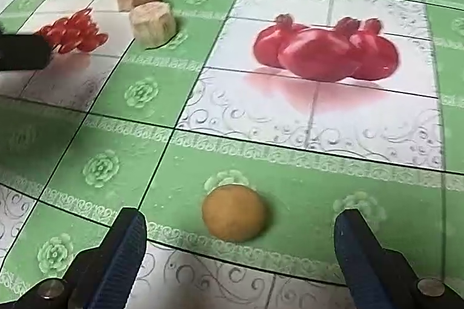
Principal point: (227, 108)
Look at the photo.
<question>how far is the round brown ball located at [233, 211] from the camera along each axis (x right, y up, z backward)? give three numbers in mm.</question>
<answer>(-2, -35, -138)</answer>
